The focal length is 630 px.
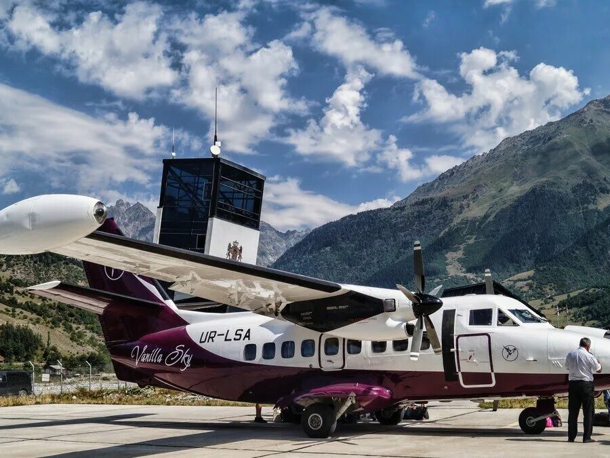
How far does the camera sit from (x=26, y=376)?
36278 millimetres

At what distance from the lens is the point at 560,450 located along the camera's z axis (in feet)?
38.2

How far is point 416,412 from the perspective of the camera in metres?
20.0

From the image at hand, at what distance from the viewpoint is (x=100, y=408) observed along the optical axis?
27.0 metres

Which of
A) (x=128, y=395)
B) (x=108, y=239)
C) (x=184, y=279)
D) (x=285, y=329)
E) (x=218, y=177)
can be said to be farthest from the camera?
(x=218, y=177)

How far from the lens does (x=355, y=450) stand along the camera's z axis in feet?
41.1

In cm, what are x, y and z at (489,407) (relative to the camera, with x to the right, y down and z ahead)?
(708, 687, 2428)

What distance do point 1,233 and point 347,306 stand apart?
882 cm

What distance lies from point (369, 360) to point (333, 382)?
42.9 inches

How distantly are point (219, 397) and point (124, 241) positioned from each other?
367 inches

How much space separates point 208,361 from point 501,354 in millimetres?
8325

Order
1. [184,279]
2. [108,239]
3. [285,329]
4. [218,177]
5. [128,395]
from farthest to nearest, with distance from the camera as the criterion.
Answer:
1. [218,177]
2. [128,395]
3. [285,329]
4. [184,279]
5. [108,239]

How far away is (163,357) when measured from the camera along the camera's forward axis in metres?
19.1

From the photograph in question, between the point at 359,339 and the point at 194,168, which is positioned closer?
the point at 359,339

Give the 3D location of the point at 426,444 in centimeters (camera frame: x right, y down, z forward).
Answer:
(252, 448, 1307)

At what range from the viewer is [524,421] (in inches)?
582

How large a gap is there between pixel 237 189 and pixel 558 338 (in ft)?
123

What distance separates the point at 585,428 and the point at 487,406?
12.0 metres

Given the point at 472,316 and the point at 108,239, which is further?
the point at 472,316

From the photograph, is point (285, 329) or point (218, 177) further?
point (218, 177)

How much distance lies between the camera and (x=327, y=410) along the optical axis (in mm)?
15396

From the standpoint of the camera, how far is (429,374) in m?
15.4

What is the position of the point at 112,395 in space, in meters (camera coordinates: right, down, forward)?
(-10.35, 8.94, 33.52)
